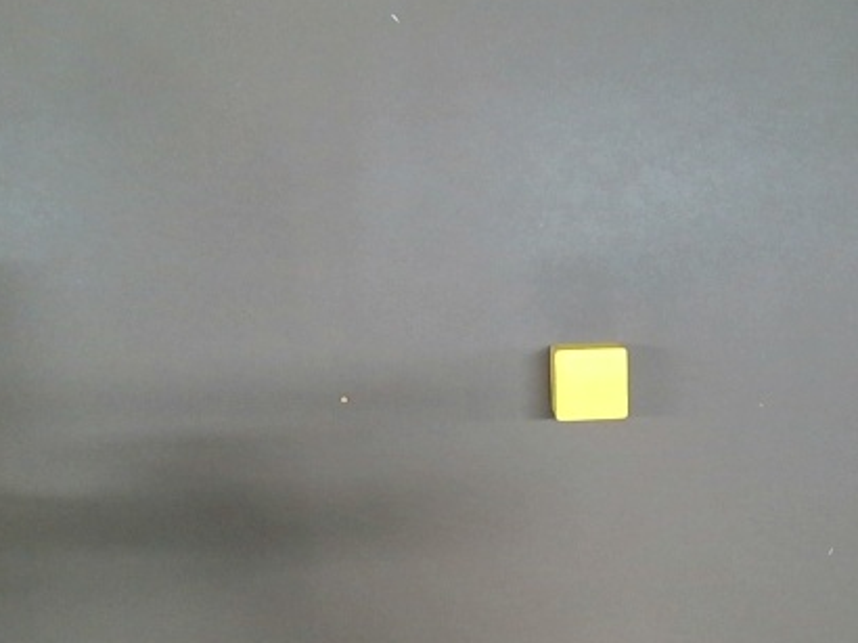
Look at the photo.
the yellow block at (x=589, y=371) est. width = 52 millimetres
